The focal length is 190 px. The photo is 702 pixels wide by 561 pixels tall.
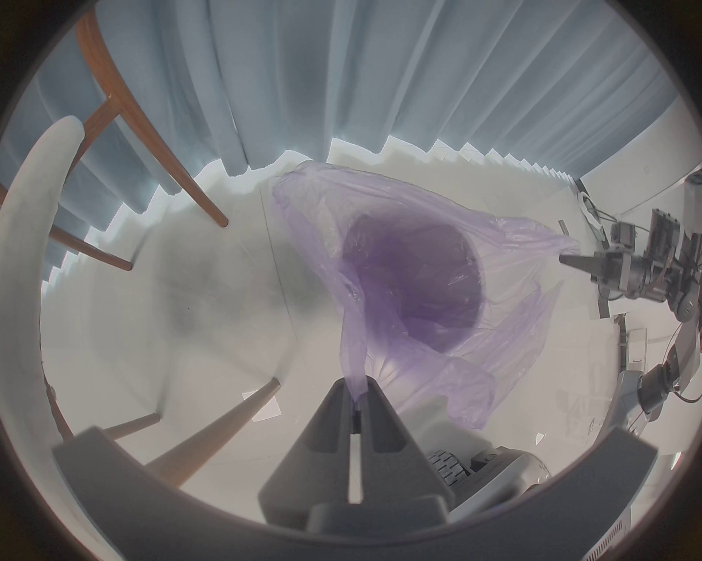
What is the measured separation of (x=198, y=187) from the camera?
0.290 metres

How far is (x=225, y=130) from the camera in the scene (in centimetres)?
29.8

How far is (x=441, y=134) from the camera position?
22.13 inches

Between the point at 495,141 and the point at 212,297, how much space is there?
3.815 feet

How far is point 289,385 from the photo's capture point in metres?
0.369

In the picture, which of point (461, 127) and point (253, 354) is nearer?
point (253, 354)

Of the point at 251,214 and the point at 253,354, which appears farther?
the point at 251,214

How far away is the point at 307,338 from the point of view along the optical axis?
1.320 feet

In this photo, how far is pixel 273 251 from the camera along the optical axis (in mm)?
438

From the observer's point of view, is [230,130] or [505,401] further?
[505,401]

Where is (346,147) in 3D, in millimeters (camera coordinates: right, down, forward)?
(-16, -443, 546)

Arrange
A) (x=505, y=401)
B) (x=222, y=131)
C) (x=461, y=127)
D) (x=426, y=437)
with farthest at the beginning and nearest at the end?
(x=461, y=127) → (x=505, y=401) → (x=426, y=437) → (x=222, y=131)

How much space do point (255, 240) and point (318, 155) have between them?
0.294m

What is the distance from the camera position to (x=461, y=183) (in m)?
0.609

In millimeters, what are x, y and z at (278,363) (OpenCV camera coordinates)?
(-161, 180, 379)

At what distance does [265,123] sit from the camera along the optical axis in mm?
345

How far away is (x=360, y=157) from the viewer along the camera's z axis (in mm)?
550

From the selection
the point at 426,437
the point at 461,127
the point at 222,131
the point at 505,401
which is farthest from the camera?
the point at 461,127

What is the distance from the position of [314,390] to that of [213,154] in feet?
2.237

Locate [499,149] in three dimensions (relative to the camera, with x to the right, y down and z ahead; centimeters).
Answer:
(74.6, -66.2, 67.2)

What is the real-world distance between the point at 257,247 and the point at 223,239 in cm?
9.8

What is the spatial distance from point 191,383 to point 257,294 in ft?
0.917

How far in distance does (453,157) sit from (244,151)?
76.6cm
